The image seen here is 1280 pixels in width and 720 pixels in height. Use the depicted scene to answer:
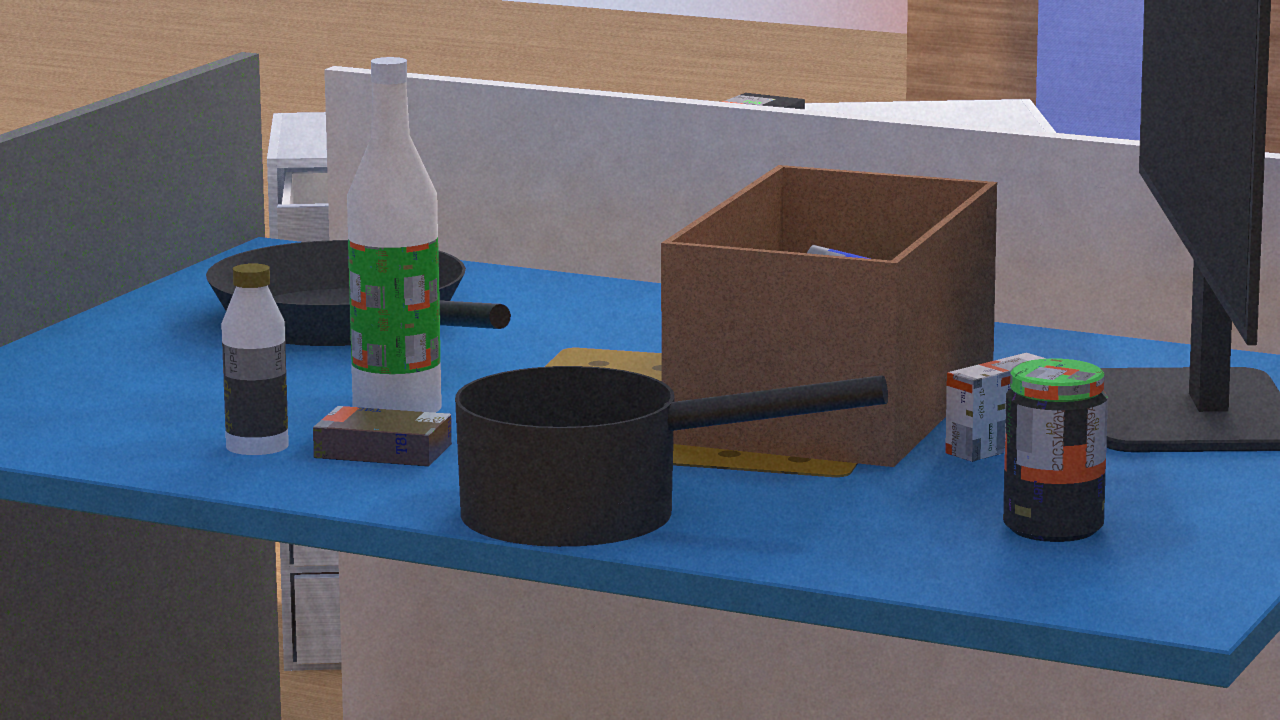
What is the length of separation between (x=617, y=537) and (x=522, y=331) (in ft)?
2.006

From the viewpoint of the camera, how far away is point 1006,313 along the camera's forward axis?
144.38 inches

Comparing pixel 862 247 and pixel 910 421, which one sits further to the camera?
pixel 862 247

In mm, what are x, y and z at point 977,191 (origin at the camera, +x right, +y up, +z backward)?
(290, 145, -3240)

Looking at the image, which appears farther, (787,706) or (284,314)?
(787,706)

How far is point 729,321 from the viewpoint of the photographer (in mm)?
3068

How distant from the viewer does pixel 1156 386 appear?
324.1 centimetres

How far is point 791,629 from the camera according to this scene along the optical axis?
3.859m

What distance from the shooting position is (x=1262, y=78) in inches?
111.08

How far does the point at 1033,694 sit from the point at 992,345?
22.53 inches

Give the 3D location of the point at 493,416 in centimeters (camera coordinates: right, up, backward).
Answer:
(-11.6, -4.5, -298.5)

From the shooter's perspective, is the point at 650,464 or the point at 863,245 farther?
the point at 863,245

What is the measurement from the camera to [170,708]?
12.333 feet

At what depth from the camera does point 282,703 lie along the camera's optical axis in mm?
4222

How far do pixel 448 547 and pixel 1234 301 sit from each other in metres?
0.637

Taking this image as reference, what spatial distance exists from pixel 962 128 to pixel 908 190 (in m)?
0.360

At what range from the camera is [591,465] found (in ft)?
9.357
